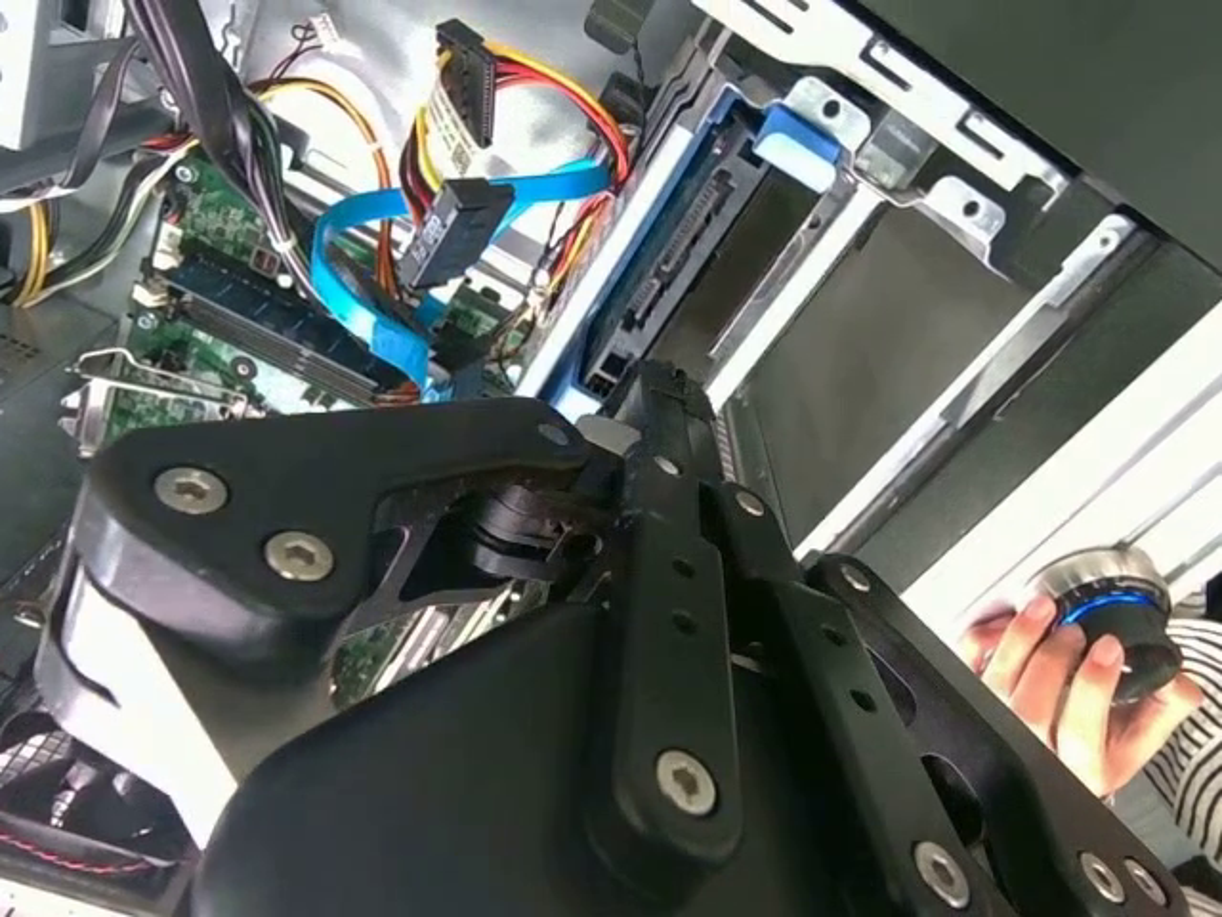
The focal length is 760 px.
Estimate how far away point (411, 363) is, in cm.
14.9
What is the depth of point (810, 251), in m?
0.16
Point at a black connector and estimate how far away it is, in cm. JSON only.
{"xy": [468, 211], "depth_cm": 13.3}
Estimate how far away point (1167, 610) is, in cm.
38.6
